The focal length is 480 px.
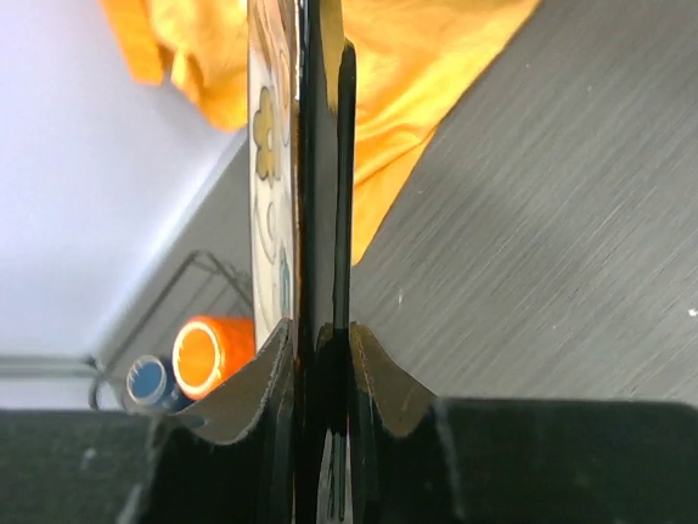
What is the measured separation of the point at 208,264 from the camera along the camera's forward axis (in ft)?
2.12

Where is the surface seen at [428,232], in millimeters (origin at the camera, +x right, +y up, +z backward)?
(80, 29, -482)

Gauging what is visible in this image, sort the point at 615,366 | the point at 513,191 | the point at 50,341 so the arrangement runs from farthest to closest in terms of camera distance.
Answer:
the point at 50,341 → the point at 513,191 → the point at 615,366

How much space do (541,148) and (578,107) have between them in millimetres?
45

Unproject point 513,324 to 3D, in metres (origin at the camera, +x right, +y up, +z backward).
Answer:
(0.145, -0.055, -0.422)

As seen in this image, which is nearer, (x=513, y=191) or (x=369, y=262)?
(x=513, y=191)

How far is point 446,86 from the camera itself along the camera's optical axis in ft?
1.58

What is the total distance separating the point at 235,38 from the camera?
17.50 inches

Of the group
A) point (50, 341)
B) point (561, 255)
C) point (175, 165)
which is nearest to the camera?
point (561, 255)

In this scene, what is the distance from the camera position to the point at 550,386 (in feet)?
1.30

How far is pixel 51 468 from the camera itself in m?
0.03

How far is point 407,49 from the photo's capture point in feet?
1.52

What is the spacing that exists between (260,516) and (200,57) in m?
0.47

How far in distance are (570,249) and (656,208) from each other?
0.226ft

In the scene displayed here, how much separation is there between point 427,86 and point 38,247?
525 mm

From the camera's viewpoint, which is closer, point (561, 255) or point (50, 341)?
point (561, 255)

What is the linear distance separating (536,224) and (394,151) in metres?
0.17

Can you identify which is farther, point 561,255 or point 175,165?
point 175,165

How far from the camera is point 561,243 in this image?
41.4 centimetres

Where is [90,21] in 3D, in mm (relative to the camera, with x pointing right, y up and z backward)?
(-265, 247, -481)

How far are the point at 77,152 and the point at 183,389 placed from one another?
315mm

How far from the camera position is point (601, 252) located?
396mm

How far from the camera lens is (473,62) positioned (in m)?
0.47
